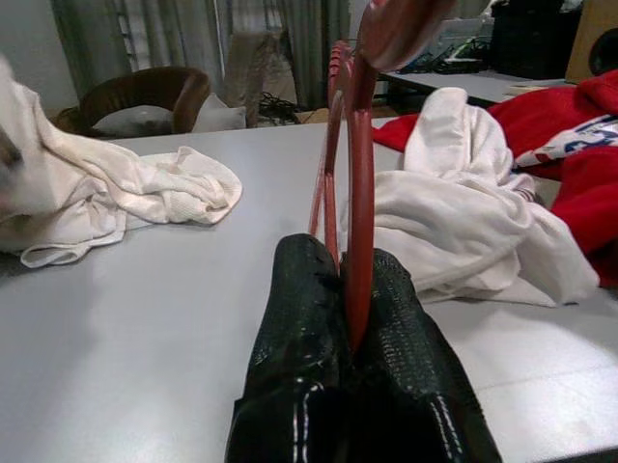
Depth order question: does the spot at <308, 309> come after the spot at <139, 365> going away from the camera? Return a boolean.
false
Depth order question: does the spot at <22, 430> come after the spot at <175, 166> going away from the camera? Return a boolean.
false
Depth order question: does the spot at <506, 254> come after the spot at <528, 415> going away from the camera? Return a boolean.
true
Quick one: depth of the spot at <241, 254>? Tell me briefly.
Around 0.35 m.
